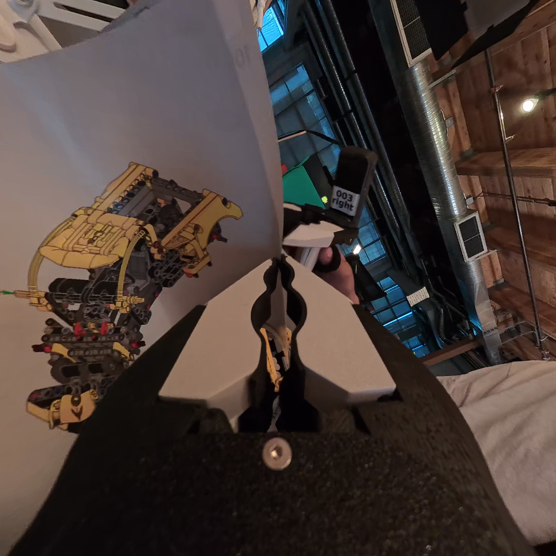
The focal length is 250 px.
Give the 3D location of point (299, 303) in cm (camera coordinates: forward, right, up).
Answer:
(9.9, 0.9, -1.1)

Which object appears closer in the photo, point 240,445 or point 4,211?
point 240,445

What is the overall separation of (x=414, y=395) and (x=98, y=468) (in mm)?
74

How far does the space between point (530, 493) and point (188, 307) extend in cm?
37.1

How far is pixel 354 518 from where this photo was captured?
0.134 ft

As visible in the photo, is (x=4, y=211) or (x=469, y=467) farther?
(x=4, y=211)

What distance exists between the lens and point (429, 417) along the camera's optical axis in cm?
5.8

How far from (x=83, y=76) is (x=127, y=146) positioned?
30 millimetres

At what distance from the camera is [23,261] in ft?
0.423

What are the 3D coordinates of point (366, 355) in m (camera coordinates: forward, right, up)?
(0.075, 0.027, -0.024)

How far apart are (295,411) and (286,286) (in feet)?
0.509

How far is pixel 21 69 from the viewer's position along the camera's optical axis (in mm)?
155

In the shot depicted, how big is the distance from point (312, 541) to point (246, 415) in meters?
0.198

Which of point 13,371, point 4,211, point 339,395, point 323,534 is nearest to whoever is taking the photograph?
point 323,534

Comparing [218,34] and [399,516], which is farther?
[218,34]

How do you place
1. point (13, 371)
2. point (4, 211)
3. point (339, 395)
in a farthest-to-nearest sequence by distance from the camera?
1. point (4, 211)
2. point (13, 371)
3. point (339, 395)

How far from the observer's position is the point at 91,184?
0.461 ft

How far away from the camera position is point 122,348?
5.93 inches

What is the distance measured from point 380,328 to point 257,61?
4.56 inches

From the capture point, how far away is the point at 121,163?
0.443ft

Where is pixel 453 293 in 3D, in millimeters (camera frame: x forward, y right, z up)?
(4786, 3476, -323)

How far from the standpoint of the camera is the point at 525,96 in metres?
2.660

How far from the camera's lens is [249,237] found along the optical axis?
0.479 feet
